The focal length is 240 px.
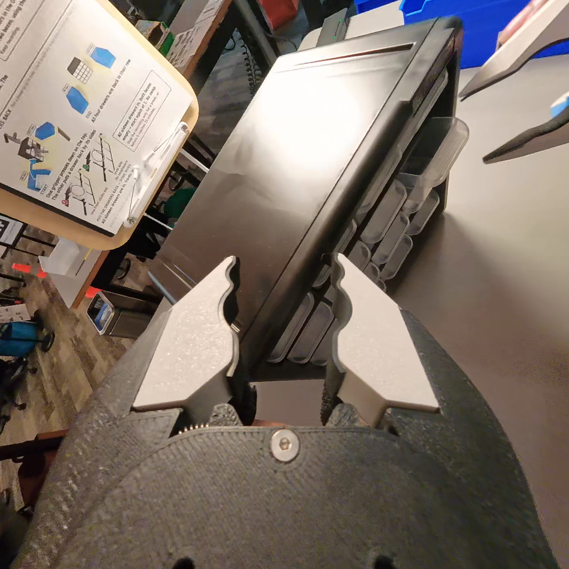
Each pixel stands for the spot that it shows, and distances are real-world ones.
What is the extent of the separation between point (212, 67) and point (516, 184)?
1957 mm

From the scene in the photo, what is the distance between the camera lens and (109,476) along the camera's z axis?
0.049 meters

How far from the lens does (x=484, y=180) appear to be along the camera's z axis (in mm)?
305

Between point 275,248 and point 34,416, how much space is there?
3.924 metres

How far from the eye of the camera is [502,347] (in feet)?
0.812

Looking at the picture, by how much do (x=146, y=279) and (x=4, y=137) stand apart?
2.231m

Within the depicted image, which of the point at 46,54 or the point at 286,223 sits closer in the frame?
the point at 286,223

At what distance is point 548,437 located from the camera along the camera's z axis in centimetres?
21.3

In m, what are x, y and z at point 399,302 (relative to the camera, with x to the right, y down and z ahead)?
(0.149, 0.024, 0.310)

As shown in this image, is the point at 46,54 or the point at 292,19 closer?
the point at 46,54

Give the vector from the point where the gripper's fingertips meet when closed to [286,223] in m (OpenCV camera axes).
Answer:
(0.001, -0.025, 0.008)

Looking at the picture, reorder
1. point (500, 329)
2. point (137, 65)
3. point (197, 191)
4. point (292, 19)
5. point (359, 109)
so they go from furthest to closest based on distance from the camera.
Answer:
point (292, 19) > point (137, 65) > point (500, 329) > point (197, 191) > point (359, 109)

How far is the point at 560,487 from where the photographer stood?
20.2 centimetres

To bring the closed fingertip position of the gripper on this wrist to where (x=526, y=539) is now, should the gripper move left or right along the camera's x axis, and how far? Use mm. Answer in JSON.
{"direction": "right", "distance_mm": 42}

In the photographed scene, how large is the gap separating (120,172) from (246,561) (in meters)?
0.511

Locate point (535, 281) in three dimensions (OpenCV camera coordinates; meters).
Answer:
(0.263, -0.004, 0.251)

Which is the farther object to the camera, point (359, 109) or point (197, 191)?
point (197, 191)

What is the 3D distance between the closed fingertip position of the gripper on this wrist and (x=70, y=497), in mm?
128

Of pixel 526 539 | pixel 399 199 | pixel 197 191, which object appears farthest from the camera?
pixel 197 191

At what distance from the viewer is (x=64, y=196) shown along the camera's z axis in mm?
369

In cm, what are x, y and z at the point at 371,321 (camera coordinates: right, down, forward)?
(3.2, 1.3, 8.7)

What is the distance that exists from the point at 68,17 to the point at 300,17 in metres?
3.135

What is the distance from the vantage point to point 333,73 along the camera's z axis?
0.184 m

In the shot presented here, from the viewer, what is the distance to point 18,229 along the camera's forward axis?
6.322 ft

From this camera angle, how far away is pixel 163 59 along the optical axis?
1.293 feet

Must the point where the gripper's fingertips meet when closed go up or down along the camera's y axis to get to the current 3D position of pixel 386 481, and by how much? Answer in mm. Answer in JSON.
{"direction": "down", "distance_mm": 53}

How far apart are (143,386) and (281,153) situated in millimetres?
180
